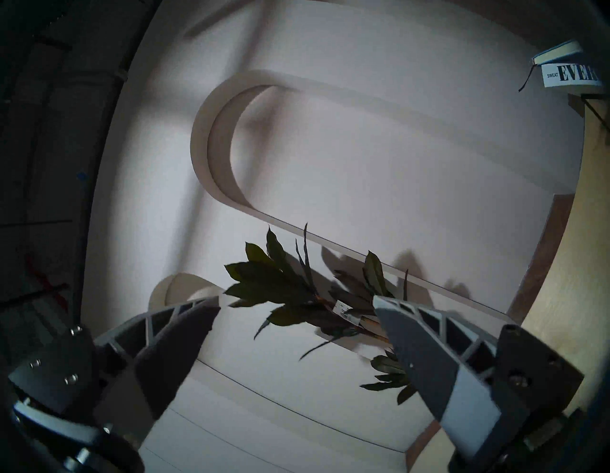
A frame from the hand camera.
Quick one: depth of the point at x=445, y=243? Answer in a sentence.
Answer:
In camera coordinates, the point at x=445, y=243 has a depth of 1.26 metres.
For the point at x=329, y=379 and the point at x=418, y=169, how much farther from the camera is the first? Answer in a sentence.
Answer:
Compared with the point at x=418, y=169, the point at x=329, y=379 is farther from the lens by 0.24 metres.
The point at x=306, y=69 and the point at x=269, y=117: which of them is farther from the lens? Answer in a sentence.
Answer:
As for the point at x=306, y=69 and the point at x=269, y=117, the farther away is the point at x=269, y=117.
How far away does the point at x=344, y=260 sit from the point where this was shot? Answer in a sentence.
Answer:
The z-distance from the camera to the point at x=344, y=260 is 1.20 metres.
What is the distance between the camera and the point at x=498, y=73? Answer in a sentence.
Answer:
Seen from the camera, the point at x=498, y=73 lies at a depth of 0.92 metres.
